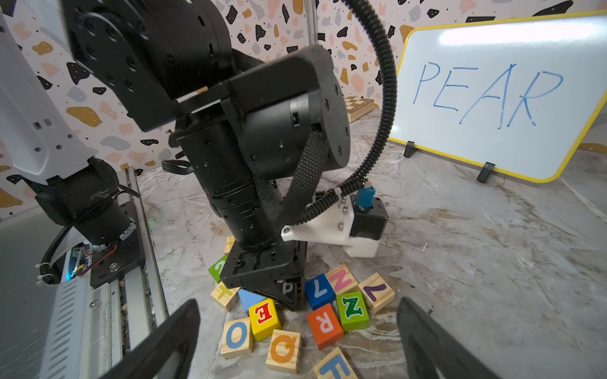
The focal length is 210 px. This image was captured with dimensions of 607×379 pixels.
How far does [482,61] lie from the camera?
36.1cm

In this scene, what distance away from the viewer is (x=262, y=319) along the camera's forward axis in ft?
0.758

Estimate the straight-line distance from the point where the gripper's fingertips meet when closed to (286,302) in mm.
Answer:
148

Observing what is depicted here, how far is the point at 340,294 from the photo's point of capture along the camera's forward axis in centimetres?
24.5

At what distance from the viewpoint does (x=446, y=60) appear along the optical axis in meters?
0.399

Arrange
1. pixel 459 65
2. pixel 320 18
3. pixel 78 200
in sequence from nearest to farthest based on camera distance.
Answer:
pixel 78 200 → pixel 459 65 → pixel 320 18

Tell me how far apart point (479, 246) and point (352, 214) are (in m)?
0.226

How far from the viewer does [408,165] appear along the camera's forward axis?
439 mm

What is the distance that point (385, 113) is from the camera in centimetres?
12.8

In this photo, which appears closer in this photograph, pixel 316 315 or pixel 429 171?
pixel 316 315

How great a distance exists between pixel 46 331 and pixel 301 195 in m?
0.394

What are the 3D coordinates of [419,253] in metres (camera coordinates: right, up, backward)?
(0.162, -0.082, -0.285)

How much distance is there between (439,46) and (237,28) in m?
0.572

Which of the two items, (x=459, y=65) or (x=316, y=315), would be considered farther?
(x=459, y=65)

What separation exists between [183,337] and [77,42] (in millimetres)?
156

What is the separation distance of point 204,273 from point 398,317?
0.946 feet

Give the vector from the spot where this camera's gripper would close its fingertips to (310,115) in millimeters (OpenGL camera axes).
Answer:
(6, 86, -17)

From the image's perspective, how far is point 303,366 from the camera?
21.1cm

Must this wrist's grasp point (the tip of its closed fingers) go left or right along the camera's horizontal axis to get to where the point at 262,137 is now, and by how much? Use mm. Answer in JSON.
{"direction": "left", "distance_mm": 22}

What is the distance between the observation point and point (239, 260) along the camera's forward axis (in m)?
0.184

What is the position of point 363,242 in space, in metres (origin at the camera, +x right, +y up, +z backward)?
(0.057, -0.044, -0.188)

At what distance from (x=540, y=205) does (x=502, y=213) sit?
0.186 feet

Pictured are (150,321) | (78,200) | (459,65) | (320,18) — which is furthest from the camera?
(320,18)

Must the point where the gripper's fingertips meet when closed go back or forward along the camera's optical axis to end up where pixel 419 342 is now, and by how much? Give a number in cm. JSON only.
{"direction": "back", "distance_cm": 1.7}

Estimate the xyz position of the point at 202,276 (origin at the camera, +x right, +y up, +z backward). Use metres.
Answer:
(-0.139, -0.119, -0.306)

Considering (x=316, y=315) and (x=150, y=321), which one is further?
(x=150, y=321)

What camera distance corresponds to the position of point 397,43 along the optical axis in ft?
1.989
